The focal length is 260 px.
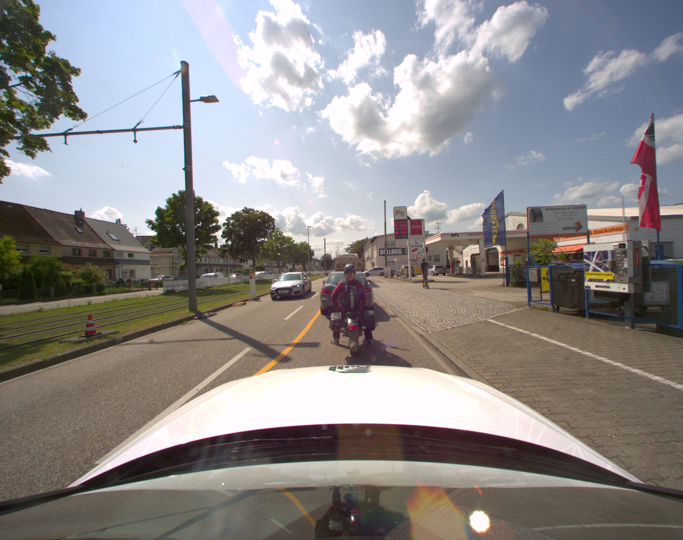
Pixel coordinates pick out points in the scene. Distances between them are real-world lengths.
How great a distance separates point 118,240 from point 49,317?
36957 mm

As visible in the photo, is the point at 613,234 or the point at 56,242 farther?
the point at 56,242

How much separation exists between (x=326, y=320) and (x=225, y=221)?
39341 mm

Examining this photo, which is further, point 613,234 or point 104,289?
point 104,289

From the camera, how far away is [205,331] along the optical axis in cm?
693

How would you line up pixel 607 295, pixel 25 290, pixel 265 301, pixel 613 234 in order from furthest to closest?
pixel 613 234 > pixel 25 290 > pixel 265 301 > pixel 607 295

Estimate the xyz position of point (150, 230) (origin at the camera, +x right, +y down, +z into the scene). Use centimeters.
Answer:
(-1779, -339, 2318)

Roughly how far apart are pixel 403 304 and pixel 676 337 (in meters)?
6.95

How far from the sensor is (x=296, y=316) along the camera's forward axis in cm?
856

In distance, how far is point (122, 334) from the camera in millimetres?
6599

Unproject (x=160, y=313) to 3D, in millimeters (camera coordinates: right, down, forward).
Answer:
(-7708, 1831, 10629)

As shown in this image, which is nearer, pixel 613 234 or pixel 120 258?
pixel 613 234

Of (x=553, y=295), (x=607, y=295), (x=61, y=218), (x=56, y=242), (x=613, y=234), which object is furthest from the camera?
(x=61, y=218)

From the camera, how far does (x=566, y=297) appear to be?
6.87 meters

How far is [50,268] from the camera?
2059 cm

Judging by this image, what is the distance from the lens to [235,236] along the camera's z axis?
1557 inches

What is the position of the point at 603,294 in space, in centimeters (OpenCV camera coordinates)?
(559, 55, 555)

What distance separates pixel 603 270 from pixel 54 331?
14.9 metres

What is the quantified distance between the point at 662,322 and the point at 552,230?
13.6 feet

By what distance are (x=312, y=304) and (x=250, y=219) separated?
105 feet

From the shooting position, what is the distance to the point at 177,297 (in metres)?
18.5

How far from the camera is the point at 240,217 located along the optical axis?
38494mm

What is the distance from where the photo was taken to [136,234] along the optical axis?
50.8 metres
